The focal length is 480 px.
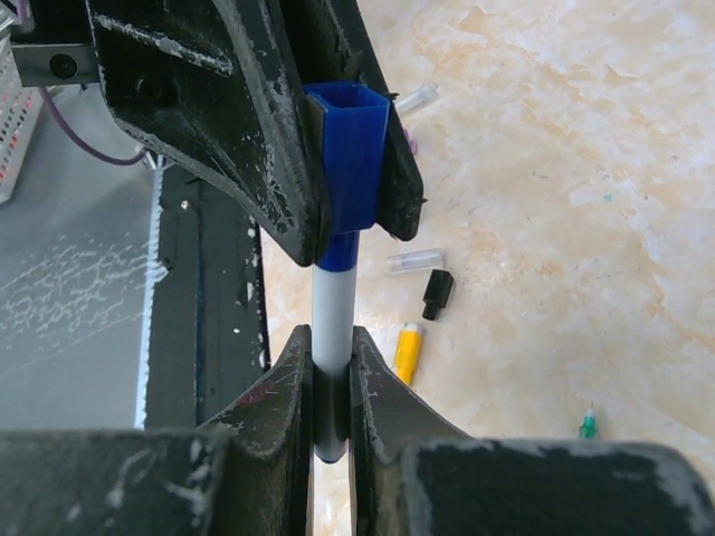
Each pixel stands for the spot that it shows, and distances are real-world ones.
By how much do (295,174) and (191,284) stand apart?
1.270ft

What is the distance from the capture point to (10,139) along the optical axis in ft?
2.373

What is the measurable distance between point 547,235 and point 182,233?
0.338 metres

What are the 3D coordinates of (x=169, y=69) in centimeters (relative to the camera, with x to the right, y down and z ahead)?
(-4.6, -4.9, 11.7)

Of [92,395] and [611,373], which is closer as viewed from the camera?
[611,373]

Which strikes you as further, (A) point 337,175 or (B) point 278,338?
(B) point 278,338

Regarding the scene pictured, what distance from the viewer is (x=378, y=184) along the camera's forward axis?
0.278 ft

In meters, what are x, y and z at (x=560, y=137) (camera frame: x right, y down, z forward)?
(0.143, -0.092, 0.342)

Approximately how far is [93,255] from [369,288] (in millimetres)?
351

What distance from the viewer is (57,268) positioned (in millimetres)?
551

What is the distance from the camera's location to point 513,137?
1.183 feet

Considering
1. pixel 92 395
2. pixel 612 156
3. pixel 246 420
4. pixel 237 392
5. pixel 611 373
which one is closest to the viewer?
pixel 246 420

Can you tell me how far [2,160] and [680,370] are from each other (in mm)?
852

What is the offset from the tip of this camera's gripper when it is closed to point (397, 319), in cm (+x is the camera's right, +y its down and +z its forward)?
(3.4, 1.4, 18.6)

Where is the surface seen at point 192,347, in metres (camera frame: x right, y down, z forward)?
(-0.138, 0.067, 0.401)

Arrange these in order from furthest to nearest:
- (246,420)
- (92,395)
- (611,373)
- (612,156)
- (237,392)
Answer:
(92,395)
(237,392)
(612,156)
(611,373)
(246,420)

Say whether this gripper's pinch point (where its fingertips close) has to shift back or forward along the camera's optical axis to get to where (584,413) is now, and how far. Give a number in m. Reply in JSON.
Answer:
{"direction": "forward", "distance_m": 0.110}

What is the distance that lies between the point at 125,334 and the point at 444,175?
1.056ft

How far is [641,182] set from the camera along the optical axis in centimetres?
30.2

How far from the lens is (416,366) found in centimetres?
31.1

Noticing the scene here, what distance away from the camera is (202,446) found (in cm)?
3.3

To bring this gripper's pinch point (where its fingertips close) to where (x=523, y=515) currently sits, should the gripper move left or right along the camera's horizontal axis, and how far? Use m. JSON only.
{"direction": "right", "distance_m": 0.017}

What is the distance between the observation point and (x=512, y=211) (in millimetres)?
333

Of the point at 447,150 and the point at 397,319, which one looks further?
the point at 447,150

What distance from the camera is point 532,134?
0.354 meters

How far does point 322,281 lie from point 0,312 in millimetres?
630

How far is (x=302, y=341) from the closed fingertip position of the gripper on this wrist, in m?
0.024
